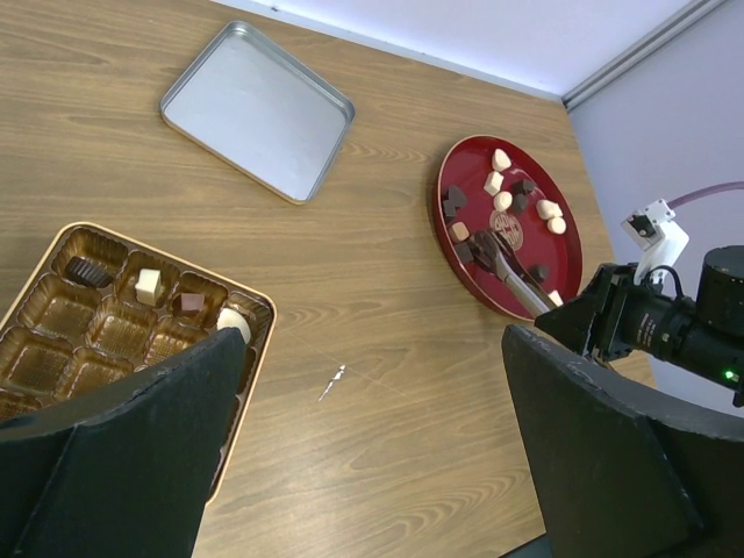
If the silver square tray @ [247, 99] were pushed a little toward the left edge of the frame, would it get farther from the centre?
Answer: Yes.
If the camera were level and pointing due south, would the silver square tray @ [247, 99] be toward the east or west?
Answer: East.
